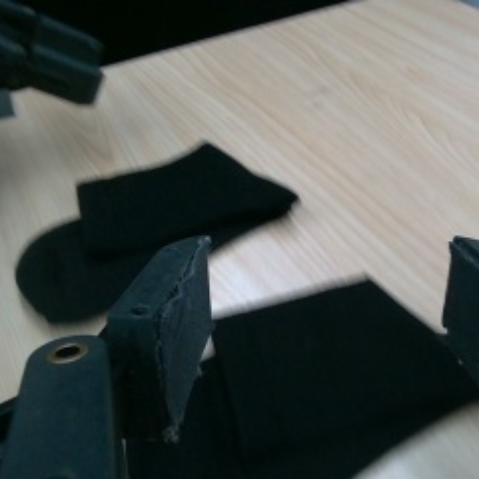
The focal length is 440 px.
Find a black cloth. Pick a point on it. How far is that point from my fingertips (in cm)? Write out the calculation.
Where the fingertips would meet: pixel (324, 264), depth ≈ 11.2 cm
Black cloth: pixel (196, 196), depth ≈ 29.3 cm
Ahead = object depth - fingertip depth = 29.3 - 11.2 = 18.1 cm
Right of the fingertips ≈ -7.2 cm
Down from the fingertips ≈ -3.5 cm
Straight-line distance = √(ahead² + right² + down²) = √(18.1² + (-7.2)² + (-3.5)²) = 19.8 cm
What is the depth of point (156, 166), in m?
0.315
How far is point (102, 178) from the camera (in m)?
0.304
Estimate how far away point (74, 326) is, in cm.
22.8
